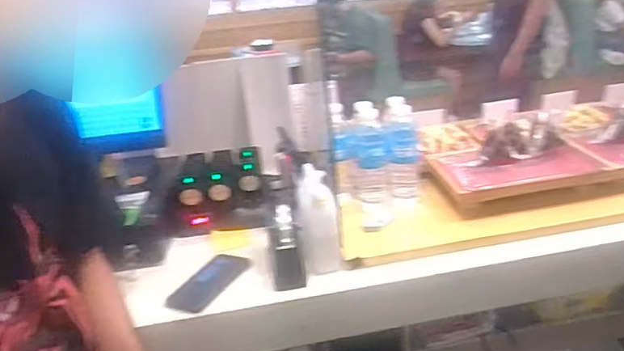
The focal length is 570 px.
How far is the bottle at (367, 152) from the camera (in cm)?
119.4
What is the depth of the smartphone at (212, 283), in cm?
103.9
